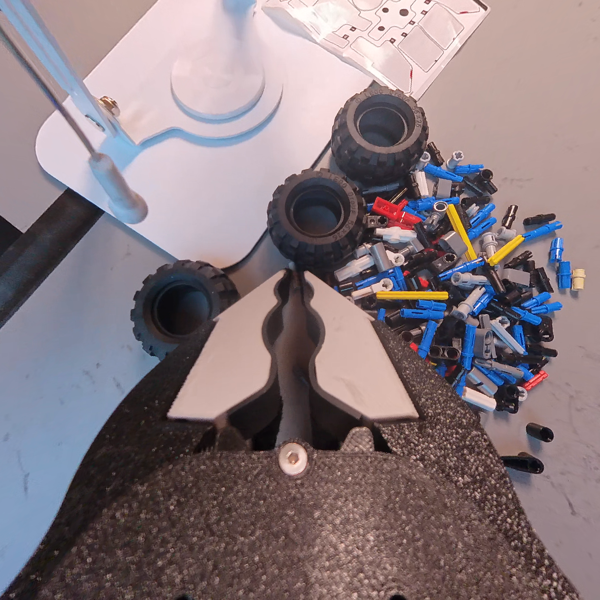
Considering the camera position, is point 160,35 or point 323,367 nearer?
point 323,367

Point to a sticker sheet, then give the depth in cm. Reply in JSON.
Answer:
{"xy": [389, 42], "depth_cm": 17.7}

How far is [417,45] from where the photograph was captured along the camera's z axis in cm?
17.8

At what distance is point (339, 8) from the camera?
0.591 ft

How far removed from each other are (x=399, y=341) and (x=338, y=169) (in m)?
0.129

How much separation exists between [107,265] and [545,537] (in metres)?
0.286

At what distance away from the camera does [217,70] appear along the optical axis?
0.544ft

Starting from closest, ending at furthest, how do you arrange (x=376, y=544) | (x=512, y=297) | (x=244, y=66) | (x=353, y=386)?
(x=376, y=544) < (x=353, y=386) < (x=512, y=297) < (x=244, y=66)

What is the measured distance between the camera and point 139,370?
0.147 meters

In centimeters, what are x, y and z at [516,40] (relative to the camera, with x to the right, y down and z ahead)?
(15.5, -18.6, 18.0)

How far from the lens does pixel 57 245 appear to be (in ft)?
0.525

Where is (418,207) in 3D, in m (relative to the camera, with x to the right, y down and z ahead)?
(0.072, -0.056, 0.153)

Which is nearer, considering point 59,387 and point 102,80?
point 59,387

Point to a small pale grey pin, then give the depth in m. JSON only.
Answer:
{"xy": [354, 269], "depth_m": 0.147}

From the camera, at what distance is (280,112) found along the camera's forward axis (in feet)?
0.558

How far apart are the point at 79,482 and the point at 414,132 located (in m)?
0.239

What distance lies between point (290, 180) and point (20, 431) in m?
0.206

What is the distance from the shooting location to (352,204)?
5.29 inches

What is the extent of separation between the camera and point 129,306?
0.153 m
